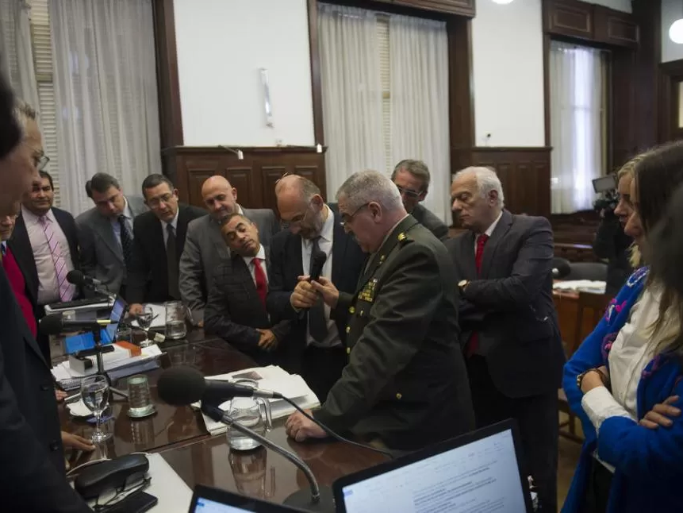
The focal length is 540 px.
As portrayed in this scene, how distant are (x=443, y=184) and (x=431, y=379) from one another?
5331 mm

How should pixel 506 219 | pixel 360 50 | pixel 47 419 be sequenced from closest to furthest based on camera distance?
1. pixel 47 419
2. pixel 506 219
3. pixel 360 50

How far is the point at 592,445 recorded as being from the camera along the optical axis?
130 cm

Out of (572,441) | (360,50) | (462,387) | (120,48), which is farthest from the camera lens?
(360,50)

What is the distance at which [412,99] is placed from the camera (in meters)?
6.47

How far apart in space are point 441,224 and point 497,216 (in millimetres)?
632

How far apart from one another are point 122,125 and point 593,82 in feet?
22.6

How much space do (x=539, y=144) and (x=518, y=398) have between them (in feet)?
18.6

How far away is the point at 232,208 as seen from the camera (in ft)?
11.0

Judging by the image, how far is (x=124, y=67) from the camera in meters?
4.79

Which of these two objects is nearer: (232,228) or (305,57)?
(232,228)

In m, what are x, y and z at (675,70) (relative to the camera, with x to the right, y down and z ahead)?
(5.01, -2.79, 8.20)

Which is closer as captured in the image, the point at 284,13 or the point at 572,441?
the point at 572,441

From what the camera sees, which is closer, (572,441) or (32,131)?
(32,131)

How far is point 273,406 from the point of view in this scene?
5.36 feet

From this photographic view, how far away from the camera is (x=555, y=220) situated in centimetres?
794

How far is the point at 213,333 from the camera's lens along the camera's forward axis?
8.86 feet

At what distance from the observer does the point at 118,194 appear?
3.80 metres

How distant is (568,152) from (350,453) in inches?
306

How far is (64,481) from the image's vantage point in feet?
2.96

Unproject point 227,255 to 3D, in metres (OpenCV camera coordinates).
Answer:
(-0.66, -0.01, 3.10)

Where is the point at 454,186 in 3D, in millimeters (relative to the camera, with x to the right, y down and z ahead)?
(522, -323, 2496)

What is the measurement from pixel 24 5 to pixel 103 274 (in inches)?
96.9
